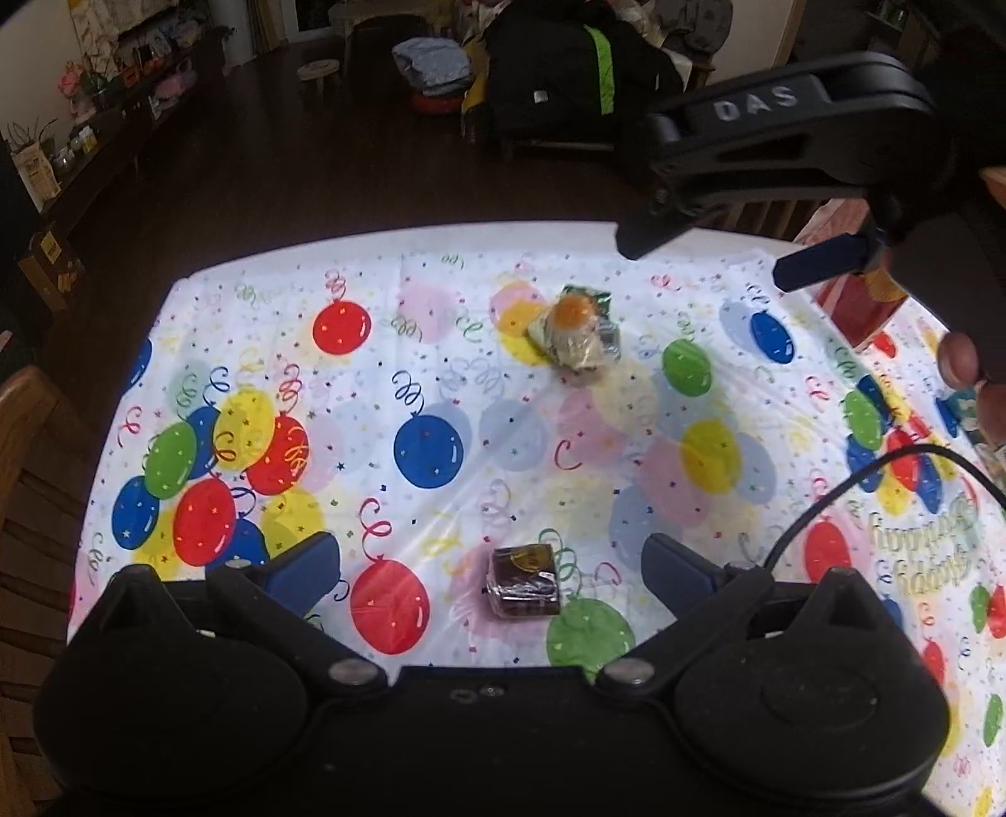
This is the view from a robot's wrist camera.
Locate the small brown wrapped snack and estimate the distance from the camera (millimetres).
Answer:
(525, 581), 203 millimetres
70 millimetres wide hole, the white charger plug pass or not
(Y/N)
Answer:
no white charger plug visible
Point to any table, then give the depth in millimetres.
Answer:
(439, 301), 313 millimetres
